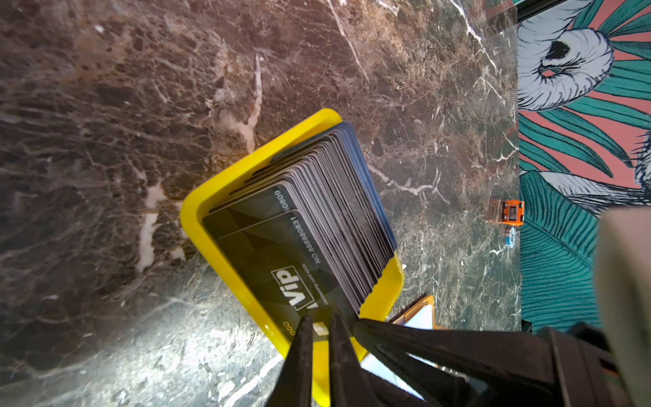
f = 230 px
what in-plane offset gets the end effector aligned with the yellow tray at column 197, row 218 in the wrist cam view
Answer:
left 4.6 centimetres, up 4.1 centimetres
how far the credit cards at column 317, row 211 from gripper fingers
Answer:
4.8 centimetres
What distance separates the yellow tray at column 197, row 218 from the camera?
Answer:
8.8 centimetres
